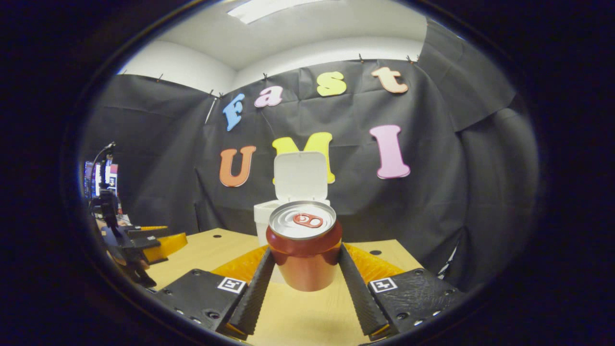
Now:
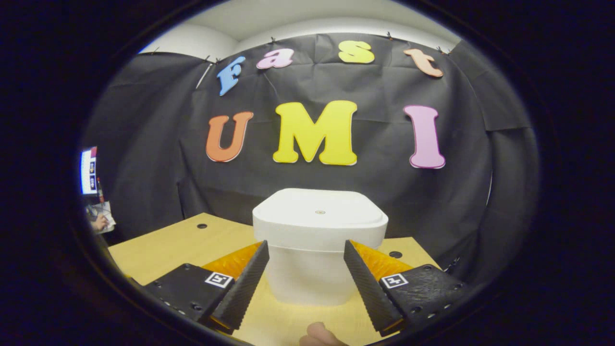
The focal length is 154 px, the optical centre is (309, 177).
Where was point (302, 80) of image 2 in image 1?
[290, 117]
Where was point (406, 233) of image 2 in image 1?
[389, 236]
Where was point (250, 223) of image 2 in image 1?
[256, 233]
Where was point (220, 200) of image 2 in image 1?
[233, 216]
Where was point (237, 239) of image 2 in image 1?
[246, 245]
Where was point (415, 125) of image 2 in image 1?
[380, 144]
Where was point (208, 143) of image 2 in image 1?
[221, 171]
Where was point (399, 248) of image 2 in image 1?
[380, 248]
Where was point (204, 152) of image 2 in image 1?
[218, 178]
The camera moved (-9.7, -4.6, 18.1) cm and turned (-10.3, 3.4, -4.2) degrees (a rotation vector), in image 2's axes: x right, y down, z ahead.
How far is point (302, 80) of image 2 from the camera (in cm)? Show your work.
Same point in image 1: (290, 117)
Lens distortion: too large to triangulate
Depth ≈ 60.4 cm
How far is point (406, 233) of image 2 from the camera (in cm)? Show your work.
Same point in image 1: (389, 236)
Lens distortion: too large to triangulate
Depth ≈ 54.5 cm
